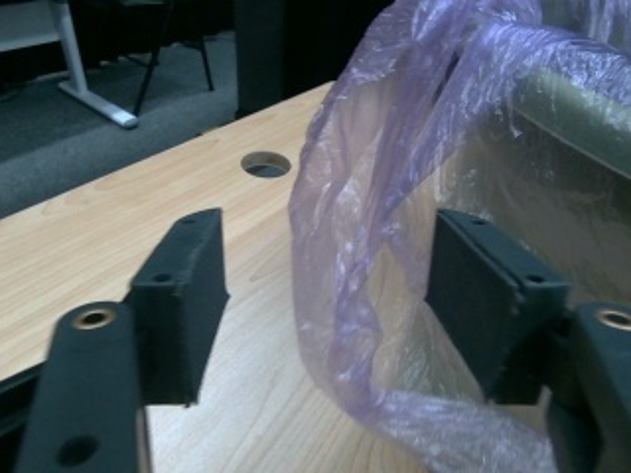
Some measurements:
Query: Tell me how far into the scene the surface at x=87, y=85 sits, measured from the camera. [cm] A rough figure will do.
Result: 191 centimetres
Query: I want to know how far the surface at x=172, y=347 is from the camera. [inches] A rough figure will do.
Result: 3 inches
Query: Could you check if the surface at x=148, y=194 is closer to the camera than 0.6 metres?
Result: yes
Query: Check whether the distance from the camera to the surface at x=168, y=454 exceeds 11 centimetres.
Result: yes
